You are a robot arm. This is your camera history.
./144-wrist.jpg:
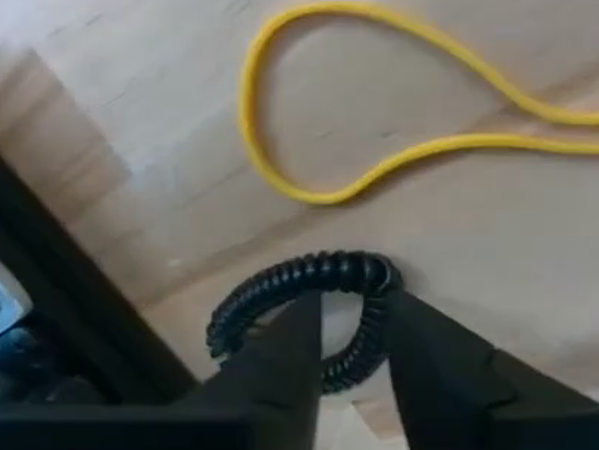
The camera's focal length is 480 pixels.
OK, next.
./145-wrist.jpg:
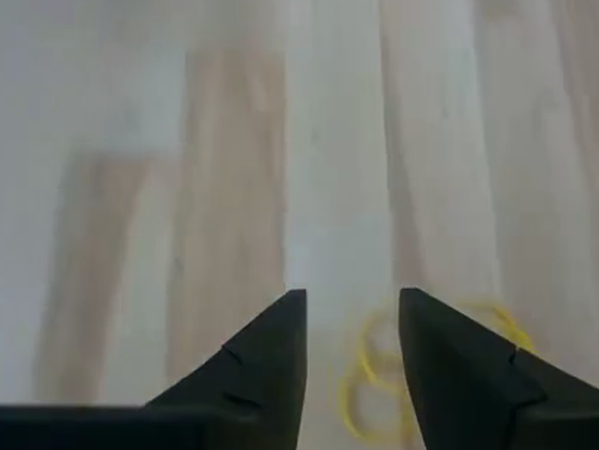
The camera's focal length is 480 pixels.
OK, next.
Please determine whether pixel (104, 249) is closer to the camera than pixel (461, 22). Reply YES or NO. YES.
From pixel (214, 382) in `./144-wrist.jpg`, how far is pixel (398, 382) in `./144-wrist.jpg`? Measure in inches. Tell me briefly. I get 1.7 in.
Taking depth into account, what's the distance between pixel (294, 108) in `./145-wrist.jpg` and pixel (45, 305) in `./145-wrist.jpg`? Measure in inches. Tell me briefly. That's roughly 4.8 in.
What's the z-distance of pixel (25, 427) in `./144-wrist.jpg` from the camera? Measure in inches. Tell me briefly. Around 1.4 in.
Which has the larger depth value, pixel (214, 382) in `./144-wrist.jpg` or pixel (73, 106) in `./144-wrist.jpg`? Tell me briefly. That's pixel (73, 106) in `./144-wrist.jpg`.
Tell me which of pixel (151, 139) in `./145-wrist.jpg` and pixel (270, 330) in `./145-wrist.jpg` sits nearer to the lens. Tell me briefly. That's pixel (270, 330) in `./145-wrist.jpg`.
